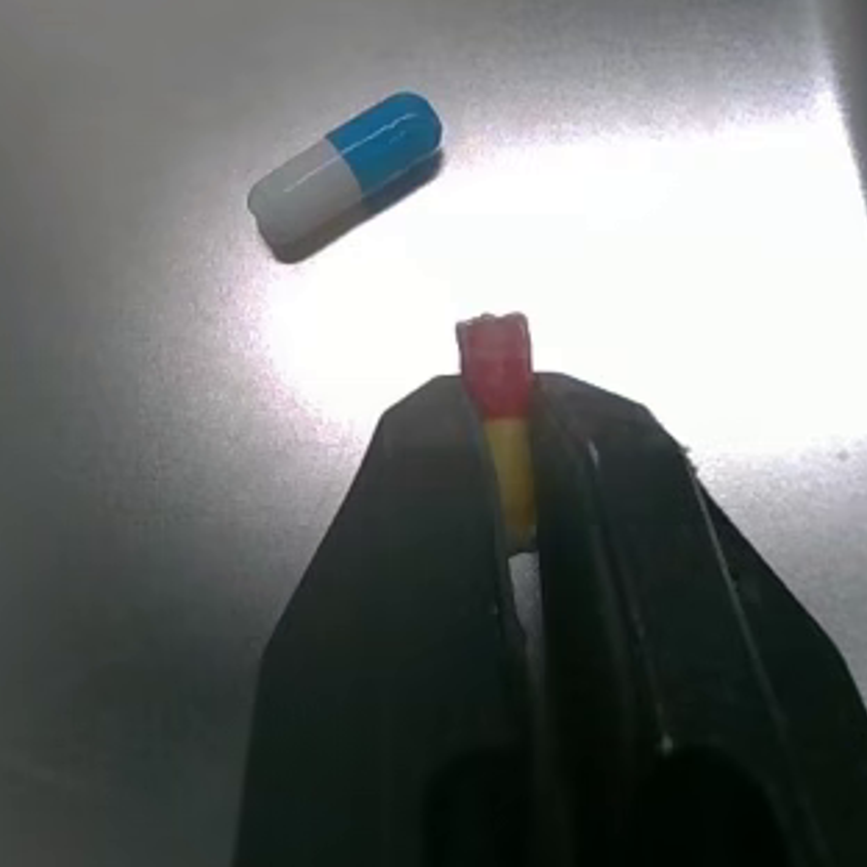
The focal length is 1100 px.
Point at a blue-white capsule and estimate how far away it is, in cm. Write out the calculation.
Pixel: (343, 170)
Edges: (259, 225), (432, 109)
Size in the image = sqrt((432 - 259)**2 + (225 - 109)**2) = 208 px
Actual size ~ 2.1 cm
Depth = focal length * actual size / size in the image = 1100 * 2.1 / 208 = 11.1 cm
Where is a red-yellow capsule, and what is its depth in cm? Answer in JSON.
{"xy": [496, 373], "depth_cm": 10.1}
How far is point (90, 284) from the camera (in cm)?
11.1
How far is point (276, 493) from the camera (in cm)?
10.4
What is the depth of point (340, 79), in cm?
11.6
